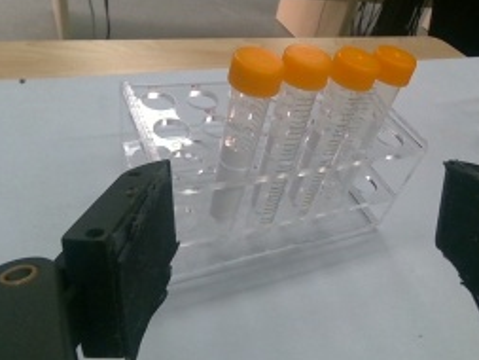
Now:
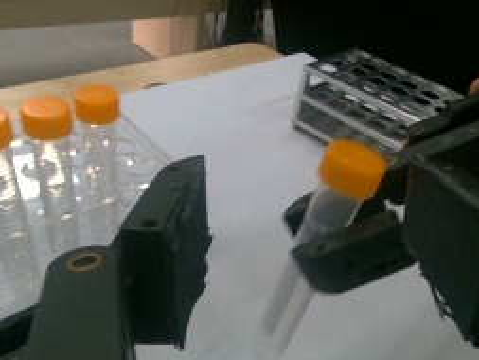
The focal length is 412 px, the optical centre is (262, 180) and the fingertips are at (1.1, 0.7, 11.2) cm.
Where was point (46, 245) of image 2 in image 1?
[292, 192]
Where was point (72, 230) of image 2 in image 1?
[317, 184]
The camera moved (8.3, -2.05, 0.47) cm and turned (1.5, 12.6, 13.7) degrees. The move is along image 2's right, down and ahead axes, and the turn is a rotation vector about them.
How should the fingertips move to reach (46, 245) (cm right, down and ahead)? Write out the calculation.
Same point in image 1: (292, 192)
Lens distortion: small
Without the rotation = (292, 192) rotated by (-1.5, -12.6, -13.7) degrees = (205, 206)
Shift in x = 205 - 46 = 159 px
Pixels from centre = 205 - 262 = -57 px
Depth = (focal length * move right - pixels from centre * move ahead) / shift = (412 * 8.3 - (-57) * 0.47) / 159 = (3419.6 - (-26.79)) / 159 = 3446.39 / 159 = 21.7 cm
Right of the camera = (x - centre x) * depth / focal length = (46 - 262) * 21.7 / 412 = -11.4 cm
Down from the camera = (y - centre y) * depth / focal length = (245 - 180) * 21.7 / 412 = 3.4 cm
Offset = (right, down, depth) - fingertips = (-11.4, 3.4, 21.7) - (1.1, 0.7, 11.2) = (-12.5, 2.7, 10.5) cm
Between the fingers? no
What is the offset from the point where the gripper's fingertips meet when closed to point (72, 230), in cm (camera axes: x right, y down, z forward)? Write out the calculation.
Same point in image 1: (317, 184)
Lens distortion: small
Without the rotation = (317, 184) rotated by (-1.5, -12.6, -13.7) degrees = (228, 192)
Shift in x = 228 - 72 = 156 px
Pixels from centre = 228 - 262 = -34 px
Depth = (focal length * move right - pixels from centre * move ahead) / shift = (412 * 8.3 - (-34) * 0.47) / 156 = (3419.6 - (-15.98)) / 156 = 3435.58 / 156 = 22.0 cm
Right of the camera = (x - centre x) * depth / focal length = (72 - 262) * 22.0 / 412 = -10.1 cm
Down from the camera = (y - centre y) * depth / focal length = (230 - 180) * 22.0 / 412 = 2.7 cm
Offset = (right, down, depth) - fingertips = (-10.1, 2.7, 22.0) - (1.1, 0.7, 11.2) = (-11.2, 2.0, 10.8) cm
Between the fingers? no
